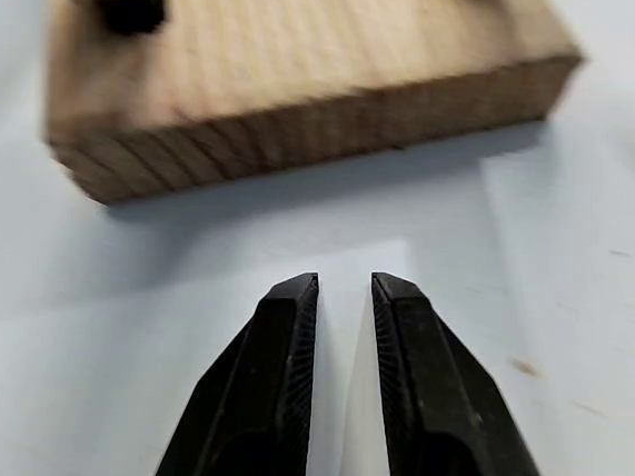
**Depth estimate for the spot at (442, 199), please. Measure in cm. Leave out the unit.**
11.4

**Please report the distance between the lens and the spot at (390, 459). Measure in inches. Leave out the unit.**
2.6

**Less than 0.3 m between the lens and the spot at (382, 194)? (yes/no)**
Yes.

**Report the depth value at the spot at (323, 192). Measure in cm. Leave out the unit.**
11.8

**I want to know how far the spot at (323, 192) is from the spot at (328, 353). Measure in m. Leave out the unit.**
0.054

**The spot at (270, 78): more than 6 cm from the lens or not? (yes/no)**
Yes.

